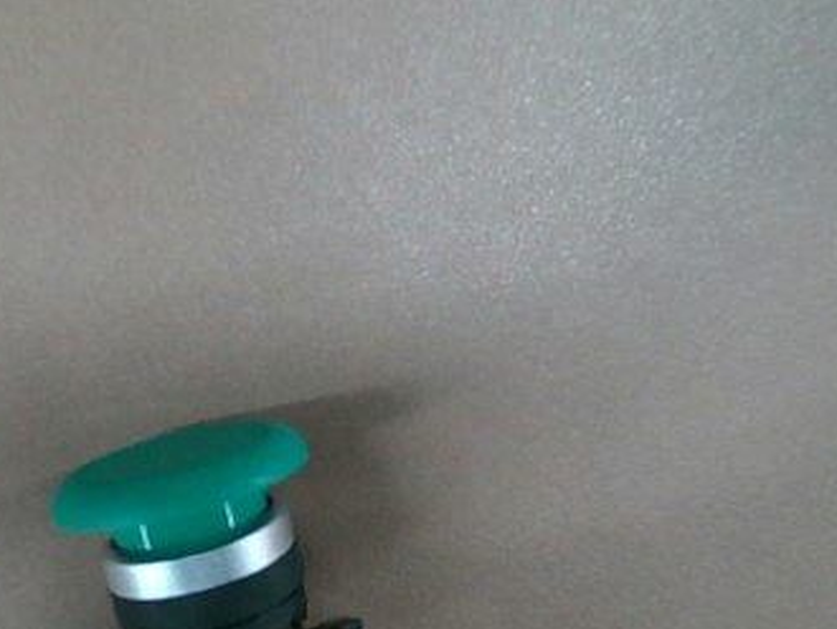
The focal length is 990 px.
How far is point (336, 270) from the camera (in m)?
0.165
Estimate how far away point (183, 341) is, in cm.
16.7
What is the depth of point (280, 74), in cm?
16.1
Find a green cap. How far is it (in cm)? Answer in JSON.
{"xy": [173, 493], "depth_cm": 14.9}
